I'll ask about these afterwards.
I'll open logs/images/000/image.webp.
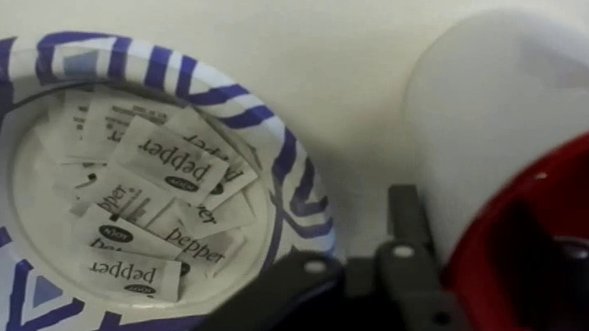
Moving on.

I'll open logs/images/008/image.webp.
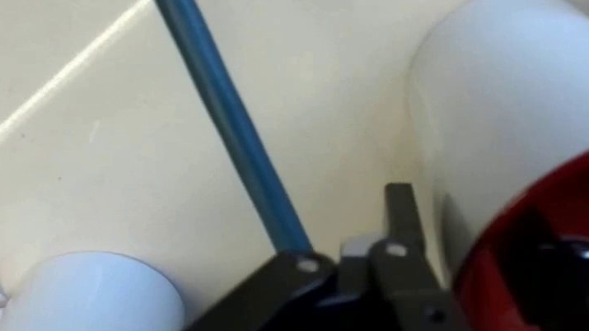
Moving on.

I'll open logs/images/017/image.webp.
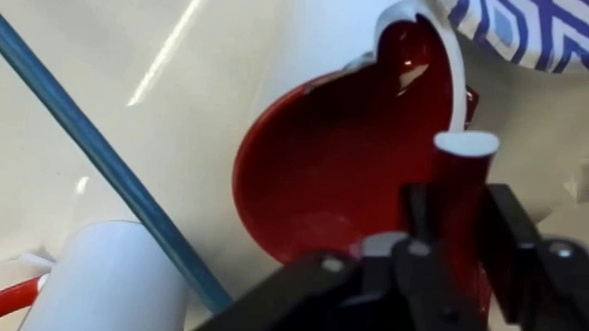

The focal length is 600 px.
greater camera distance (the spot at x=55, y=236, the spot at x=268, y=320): the spot at x=55, y=236
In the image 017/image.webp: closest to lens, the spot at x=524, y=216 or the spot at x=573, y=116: the spot at x=524, y=216
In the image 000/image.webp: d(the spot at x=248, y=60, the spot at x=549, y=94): 11.1cm
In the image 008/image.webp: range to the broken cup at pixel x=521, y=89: 14.5cm
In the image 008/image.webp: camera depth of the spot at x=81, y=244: 26.1cm
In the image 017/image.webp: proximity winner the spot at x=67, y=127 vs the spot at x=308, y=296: the spot at x=308, y=296
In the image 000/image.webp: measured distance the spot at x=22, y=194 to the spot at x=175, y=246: 5.9cm
